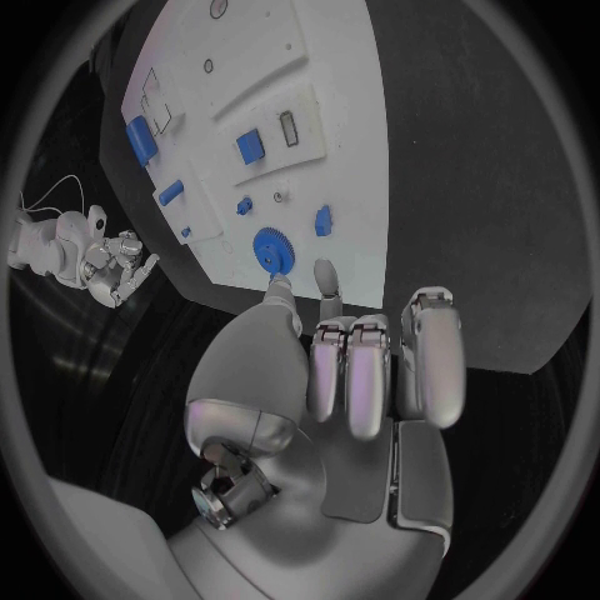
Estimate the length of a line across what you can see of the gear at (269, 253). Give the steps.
Physical size ~ 4.8 cm
Edge pixels: (257, 260), (290, 243)
Size in the image = sqrt((290 - 257)**2 + (260 - 243)**2) = 37 px
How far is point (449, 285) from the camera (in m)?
0.148
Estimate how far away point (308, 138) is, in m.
0.112
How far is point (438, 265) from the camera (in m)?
0.143
